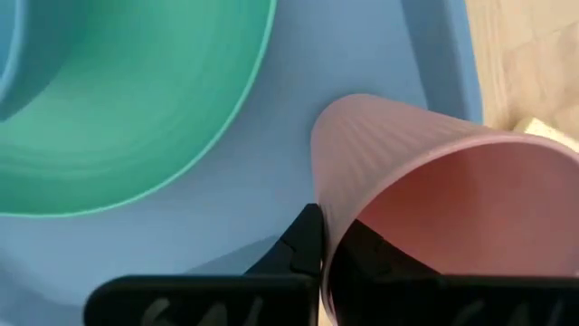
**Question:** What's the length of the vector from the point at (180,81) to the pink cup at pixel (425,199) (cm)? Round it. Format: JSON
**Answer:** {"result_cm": 15}

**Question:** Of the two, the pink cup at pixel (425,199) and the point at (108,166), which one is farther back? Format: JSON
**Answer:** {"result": "point at (108,166)"}

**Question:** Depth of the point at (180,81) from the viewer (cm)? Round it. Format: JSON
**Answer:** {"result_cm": 17}

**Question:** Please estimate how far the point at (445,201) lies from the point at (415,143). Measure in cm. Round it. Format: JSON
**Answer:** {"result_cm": 7}

